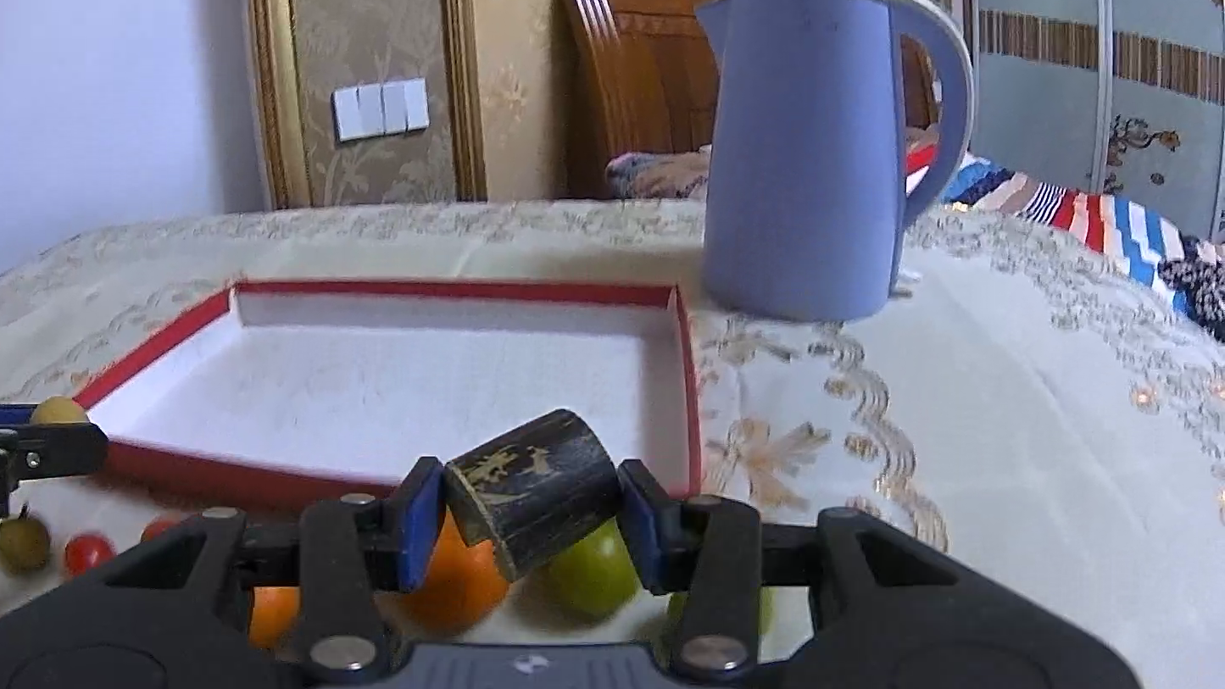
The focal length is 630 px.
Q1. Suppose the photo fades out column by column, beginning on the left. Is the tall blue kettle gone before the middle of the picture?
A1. no

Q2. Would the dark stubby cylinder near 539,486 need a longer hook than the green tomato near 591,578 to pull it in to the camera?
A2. no

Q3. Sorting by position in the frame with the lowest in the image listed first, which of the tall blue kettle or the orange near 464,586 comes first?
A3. the orange

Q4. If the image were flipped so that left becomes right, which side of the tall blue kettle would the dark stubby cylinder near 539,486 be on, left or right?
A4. right

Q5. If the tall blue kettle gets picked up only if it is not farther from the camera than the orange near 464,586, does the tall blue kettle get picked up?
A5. no

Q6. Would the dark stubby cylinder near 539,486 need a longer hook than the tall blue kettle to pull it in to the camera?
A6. no

